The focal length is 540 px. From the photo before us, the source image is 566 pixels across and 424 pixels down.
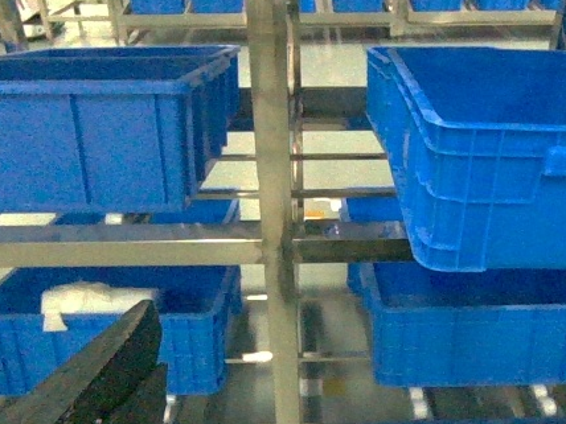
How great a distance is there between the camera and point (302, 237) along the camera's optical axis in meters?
0.666

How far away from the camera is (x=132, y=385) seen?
0.299 feet

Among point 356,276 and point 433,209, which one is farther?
point 356,276

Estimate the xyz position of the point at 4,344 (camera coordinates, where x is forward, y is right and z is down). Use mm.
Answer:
(958, -465, 222)

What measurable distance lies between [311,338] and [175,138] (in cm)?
88.1

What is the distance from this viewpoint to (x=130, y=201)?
0.709m

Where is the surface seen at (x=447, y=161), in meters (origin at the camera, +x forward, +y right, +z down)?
(0.492, 0.155, -0.047)

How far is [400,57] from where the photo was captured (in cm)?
84.0

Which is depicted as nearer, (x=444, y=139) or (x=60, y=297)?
(x=444, y=139)

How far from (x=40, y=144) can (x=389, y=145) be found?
489 millimetres

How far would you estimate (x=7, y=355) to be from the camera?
3.174ft

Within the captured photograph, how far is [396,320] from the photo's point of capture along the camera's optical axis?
89.7cm

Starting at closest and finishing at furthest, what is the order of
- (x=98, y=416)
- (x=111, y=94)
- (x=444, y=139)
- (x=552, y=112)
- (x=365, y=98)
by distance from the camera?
(x=98, y=416), (x=444, y=139), (x=111, y=94), (x=552, y=112), (x=365, y=98)

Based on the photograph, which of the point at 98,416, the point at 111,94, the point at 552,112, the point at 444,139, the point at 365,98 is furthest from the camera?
the point at 365,98

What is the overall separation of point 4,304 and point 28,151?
46.0 cm

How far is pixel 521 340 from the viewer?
0.905 meters

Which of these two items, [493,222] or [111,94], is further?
[111,94]

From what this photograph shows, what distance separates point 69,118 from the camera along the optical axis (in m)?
0.662

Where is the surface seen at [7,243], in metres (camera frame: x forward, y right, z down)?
(0.676, -0.328, 0.037)

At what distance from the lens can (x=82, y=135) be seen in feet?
2.207

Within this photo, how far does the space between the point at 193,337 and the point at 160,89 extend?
1.514 ft

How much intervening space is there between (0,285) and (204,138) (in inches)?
20.98
